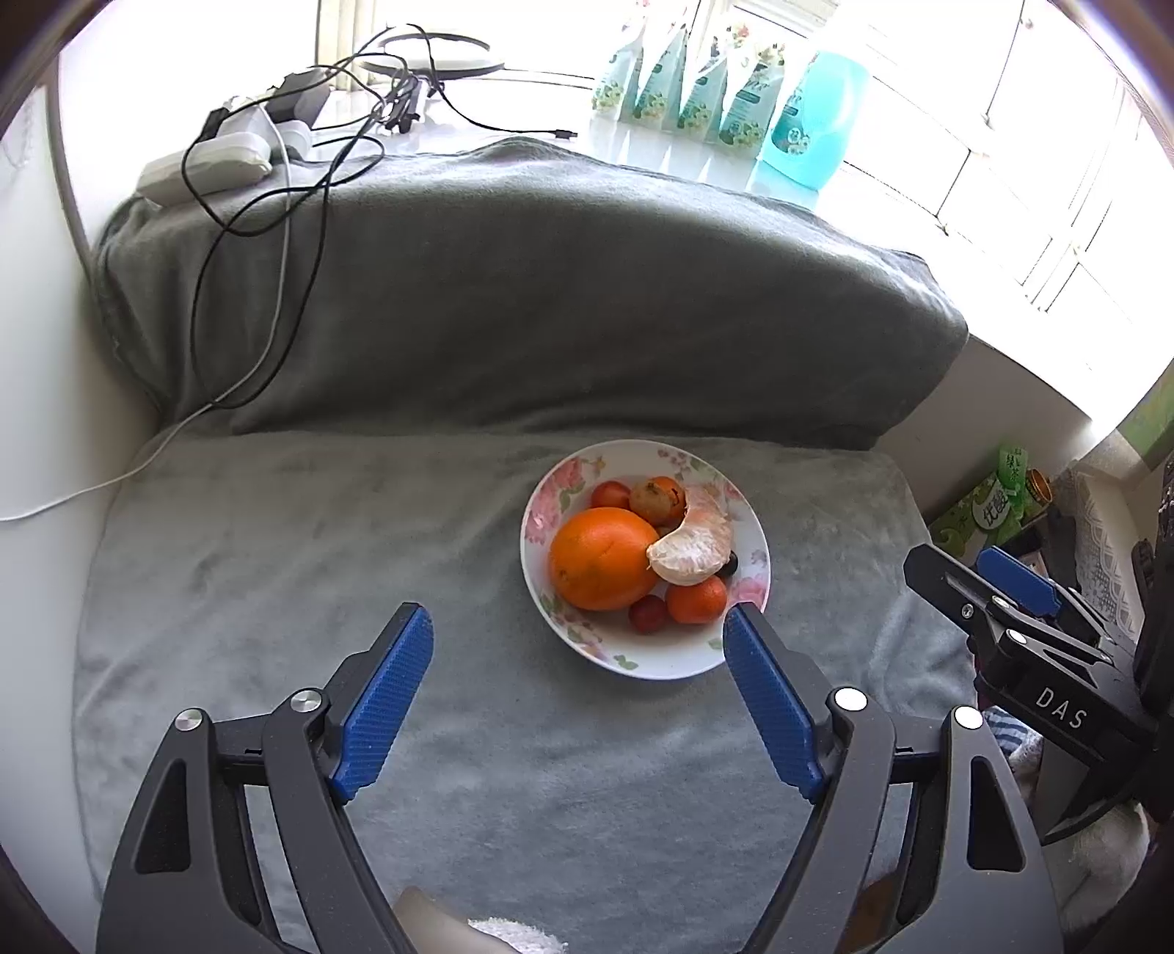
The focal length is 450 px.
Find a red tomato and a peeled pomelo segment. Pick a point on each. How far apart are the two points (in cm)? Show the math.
Red tomato: at (609, 494), depth ~ 31.9 cm
Peeled pomelo segment: at (695, 551), depth ~ 26.4 cm
Gap across the image ~ 5.9 cm
Depth gap = 31.9 - 26.4 = 5.5 cm
Total distance = sqrt(gap across the image**2 + depth gap**2) = sqrt(5.9**2 + 5.5**2) = 8.1 cm
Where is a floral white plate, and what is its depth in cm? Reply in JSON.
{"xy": [679, 650], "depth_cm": 27.6}
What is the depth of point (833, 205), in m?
0.46
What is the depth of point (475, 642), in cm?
27.5
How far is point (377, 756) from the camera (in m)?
0.07
